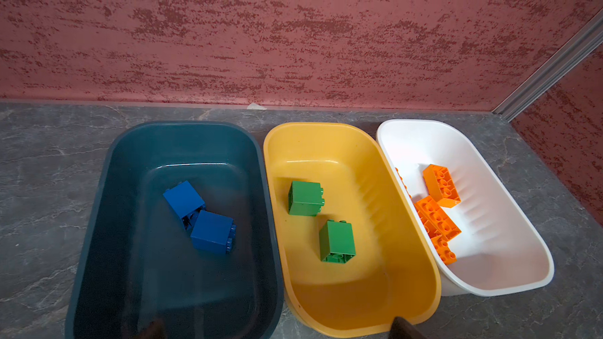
If the green block near x=337, y=245 were moved across to the opposite side of the gripper, which way would it go in the image, left or right?
Answer:
Left
Shifting the gripper to the camera's left: is that moving closer to the green block near x=337, y=245?
Answer:
No
